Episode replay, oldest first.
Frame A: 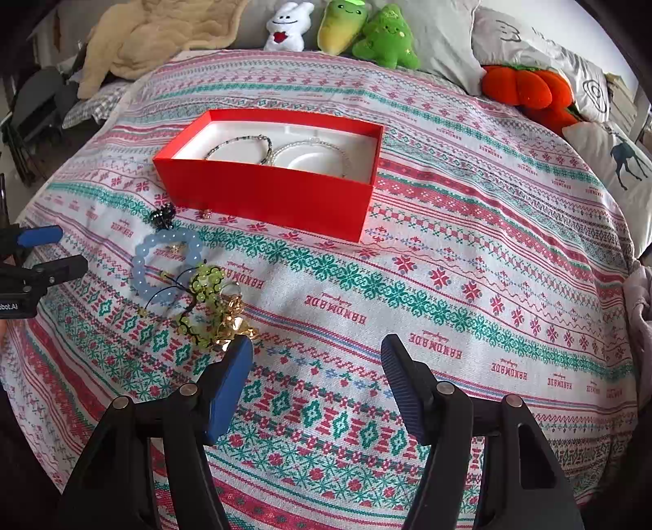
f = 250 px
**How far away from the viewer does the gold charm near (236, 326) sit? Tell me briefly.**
I'd say 14.7 centimeters.

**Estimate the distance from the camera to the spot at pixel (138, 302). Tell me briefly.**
About 15.4 centimeters.

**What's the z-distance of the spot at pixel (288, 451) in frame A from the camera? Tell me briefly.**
10.3 centimeters, roughly.

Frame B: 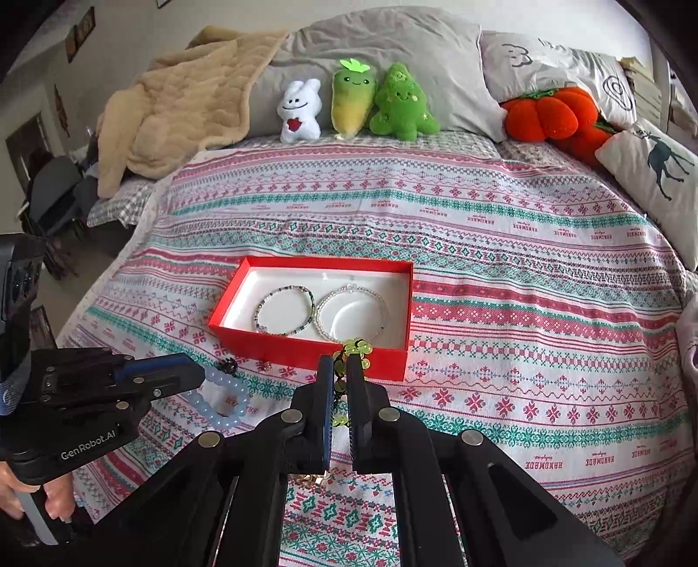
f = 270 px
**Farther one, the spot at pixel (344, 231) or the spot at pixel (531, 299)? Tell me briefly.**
The spot at pixel (344, 231).

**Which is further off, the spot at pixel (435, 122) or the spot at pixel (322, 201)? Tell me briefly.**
The spot at pixel (435, 122) is deeper.

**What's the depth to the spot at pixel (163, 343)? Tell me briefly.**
The camera is 26.9 centimeters from the spot at pixel (163, 343).

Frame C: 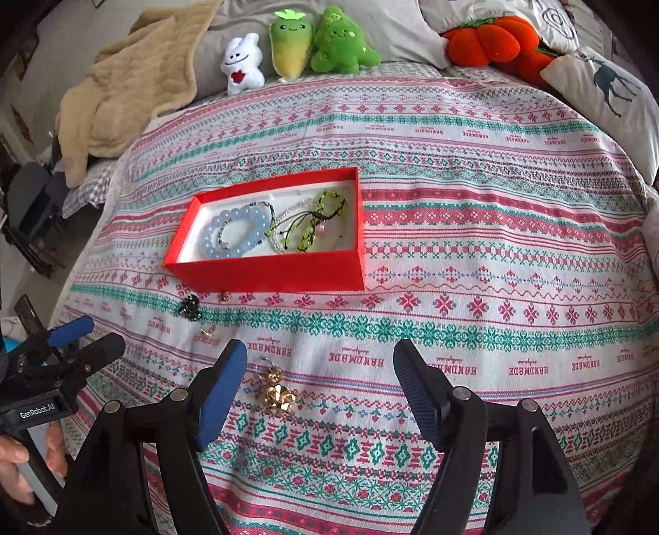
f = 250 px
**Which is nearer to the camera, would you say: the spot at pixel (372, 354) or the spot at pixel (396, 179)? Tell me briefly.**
The spot at pixel (372, 354) is closer.

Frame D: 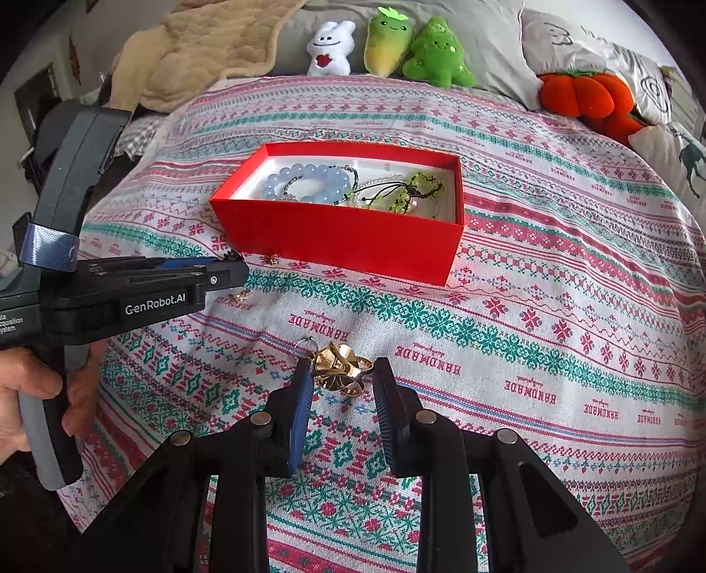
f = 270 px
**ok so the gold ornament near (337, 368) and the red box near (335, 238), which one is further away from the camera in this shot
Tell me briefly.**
I think the red box.

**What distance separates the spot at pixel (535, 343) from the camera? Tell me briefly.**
I'd estimate 14.5 centimeters.

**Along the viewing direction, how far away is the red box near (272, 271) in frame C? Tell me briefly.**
That's 19.7 centimeters.

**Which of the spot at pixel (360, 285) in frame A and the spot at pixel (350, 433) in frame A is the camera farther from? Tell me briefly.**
That's the spot at pixel (360, 285) in frame A.

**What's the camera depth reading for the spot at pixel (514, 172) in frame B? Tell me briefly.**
36.0 centimeters, roughly.

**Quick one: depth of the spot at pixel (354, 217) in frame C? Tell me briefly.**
Its depth is about 19.6 centimeters.

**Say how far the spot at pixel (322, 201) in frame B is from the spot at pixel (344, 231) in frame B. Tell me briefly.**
Around 10.8 centimeters.

